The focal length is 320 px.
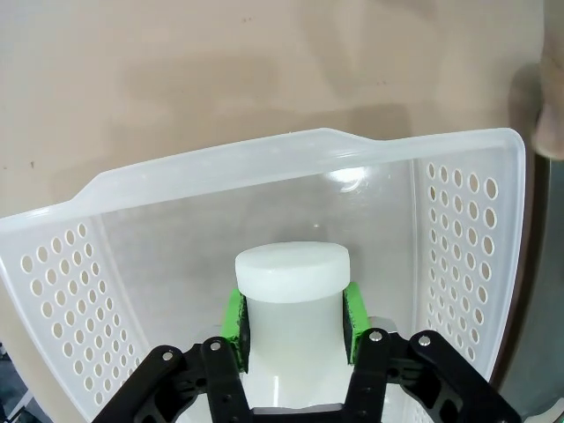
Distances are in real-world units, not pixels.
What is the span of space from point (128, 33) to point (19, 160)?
0.107m

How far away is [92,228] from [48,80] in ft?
0.312

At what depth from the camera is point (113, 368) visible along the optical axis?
15.0 cm

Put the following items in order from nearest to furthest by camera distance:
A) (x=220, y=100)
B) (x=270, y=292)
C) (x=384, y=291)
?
(x=270, y=292)
(x=220, y=100)
(x=384, y=291)

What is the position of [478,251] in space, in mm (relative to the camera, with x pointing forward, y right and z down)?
(119, 85, 15)

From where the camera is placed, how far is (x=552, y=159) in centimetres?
15.4

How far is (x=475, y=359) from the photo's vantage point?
4.98 inches

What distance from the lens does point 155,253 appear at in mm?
169

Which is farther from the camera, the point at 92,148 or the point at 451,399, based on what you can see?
the point at 92,148

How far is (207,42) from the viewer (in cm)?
14.2

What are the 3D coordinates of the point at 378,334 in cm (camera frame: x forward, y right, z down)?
(10.7, 3.5, 4.3)

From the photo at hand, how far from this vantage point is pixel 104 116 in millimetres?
149

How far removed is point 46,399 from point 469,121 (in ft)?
1.355

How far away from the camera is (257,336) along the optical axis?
13.0 cm

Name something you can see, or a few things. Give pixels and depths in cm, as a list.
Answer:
- flask (293, 304): 12.4 cm

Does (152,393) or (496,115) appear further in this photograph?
(496,115)

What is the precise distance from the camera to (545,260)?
6.94 inches

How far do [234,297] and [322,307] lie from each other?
0.127ft
